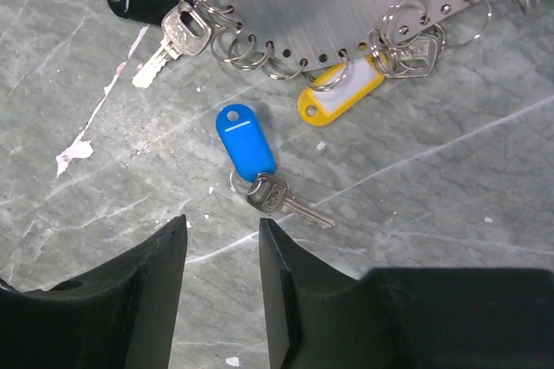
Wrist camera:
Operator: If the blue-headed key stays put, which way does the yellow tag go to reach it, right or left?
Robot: Left.
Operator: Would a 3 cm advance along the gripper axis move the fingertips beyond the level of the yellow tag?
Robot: No.
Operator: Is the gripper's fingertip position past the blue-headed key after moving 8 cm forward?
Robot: Yes.
